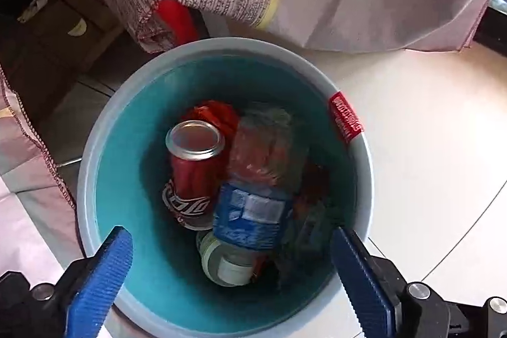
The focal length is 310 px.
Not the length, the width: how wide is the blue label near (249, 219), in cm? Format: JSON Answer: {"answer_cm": 5.8}
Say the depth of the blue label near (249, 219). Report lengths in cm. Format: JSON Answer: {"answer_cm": 24.1}
